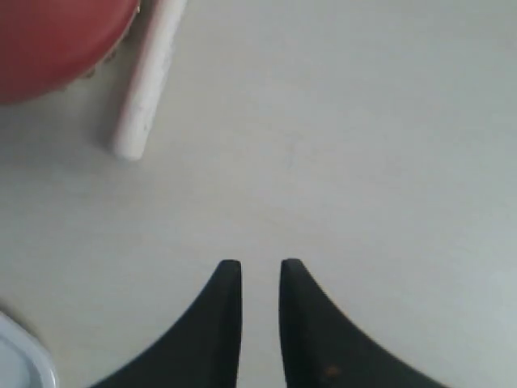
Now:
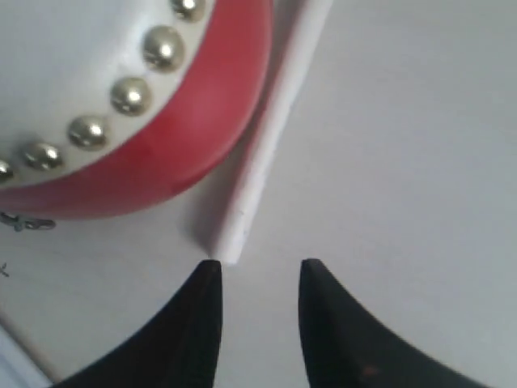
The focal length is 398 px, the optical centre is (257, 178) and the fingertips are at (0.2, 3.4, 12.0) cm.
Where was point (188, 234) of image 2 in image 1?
[87, 133]
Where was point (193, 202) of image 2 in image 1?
[93, 98]
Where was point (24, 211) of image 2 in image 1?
out of view
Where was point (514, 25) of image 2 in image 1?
out of view
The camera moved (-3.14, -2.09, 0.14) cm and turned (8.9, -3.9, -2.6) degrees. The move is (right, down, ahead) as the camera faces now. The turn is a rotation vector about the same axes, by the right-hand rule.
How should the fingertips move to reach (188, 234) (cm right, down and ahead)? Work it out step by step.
In image 1: (87, 133)
Lens distortion: small
With the camera's turn undone = (87, 133) rotated by (-8.9, 3.9, 2.6) degrees = (120, 189)
Shift in x = 120 - 188 = -68 px
Pixels from centre = 120 - 257 = -137 px
Depth = (focal length * move right - pixels from centre * move ahead) / shift = (398 * (-3.14) - (-137) * 0.14) / (-68) = (-1249.72 - (-19.18)) / (-68) = -1230.54 / (-68) = 18.1 cm
Right of the camera = (x - centre x) * depth / focal length = (188 - 257) * 18.1 / 398 = -3.1 cm
Down from the camera = (y - centre y) * depth / focal length = (234 - 178) * 18.1 / 398 = 2.5 cm
Offset = (right, down, depth) - fingertips = (-3.1, 2.5, 18.1) - (0.2, 3.4, 12.0) = (-3.3, -0.9, 6.1) cm
Between the fingers? no
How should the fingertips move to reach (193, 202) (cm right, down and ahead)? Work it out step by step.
In image 1: (93, 98)
Lens distortion: small
With the camera's turn undone = (93, 98) rotated by (-8.9, 3.9, 2.6) degrees = (129, 156)
Shift in x = 129 - 193 = -64 px
Pixels from centre = 129 - 257 = -128 px
Depth = (focal length * move right - pixels from centre * move ahead) / shift = (398 * (-3.14) - (-128) * 0.14) / (-64) = (-1249.72 - (-17.92)) / (-64) = -1231.8 / (-64) = 19.2 cm
Right of the camera = (x - centre x) * depth / focal length = (193 - 257) * 19.2 / 398 = -3.1 cm
Down from the camera = (y - centre y) * depth / focal length = (202 - 178) * 19.2 / 398 = 1.2 cm
Offset = (right, down, depth) - fingertips = (-3.1, 1.2, 19.2) - (0.2, 3.4, 12.0) = (-3.3, -2.2, 7.2) cm
Between the fingers? no
